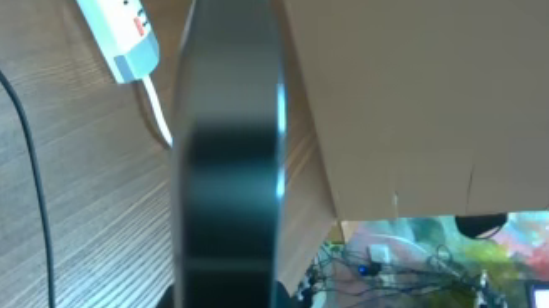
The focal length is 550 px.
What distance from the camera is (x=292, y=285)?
823 mm

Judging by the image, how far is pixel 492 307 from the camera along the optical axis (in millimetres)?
2291

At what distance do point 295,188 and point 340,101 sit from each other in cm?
16.5

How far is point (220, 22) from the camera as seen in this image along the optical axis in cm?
6.3

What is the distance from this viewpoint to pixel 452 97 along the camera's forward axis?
83.1 cm

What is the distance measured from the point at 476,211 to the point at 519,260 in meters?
1.719

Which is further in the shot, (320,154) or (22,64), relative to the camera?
(320,154)

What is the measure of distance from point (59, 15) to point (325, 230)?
2.012 ft

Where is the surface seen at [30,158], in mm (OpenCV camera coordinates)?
(-197, 4, 422)

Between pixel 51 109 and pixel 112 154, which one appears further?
pixel 112 154

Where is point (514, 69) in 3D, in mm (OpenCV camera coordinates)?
(334, -120, 783)

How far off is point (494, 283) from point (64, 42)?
230.4cm

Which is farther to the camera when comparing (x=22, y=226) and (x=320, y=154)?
(x=320, y=154)

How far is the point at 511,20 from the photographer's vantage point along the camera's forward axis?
75.6 cm

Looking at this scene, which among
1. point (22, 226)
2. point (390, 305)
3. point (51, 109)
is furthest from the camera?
point (390, 305)

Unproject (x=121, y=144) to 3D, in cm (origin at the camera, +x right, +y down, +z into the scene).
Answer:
(-15.0, -0.9, 51.9)

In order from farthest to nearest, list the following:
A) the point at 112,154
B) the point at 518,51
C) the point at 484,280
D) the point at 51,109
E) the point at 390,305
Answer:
1. the point at 390,305
2. the point at 484,280
3. the point at 518,51
4. the point at 112,154
5. the point at 51,109

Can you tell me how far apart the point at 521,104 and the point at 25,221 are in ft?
2.226

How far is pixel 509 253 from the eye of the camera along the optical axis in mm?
2426

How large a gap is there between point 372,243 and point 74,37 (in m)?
2.303

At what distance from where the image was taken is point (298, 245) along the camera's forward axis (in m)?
0.848

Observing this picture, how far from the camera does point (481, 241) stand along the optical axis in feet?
7.914

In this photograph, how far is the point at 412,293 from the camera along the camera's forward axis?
2586mm
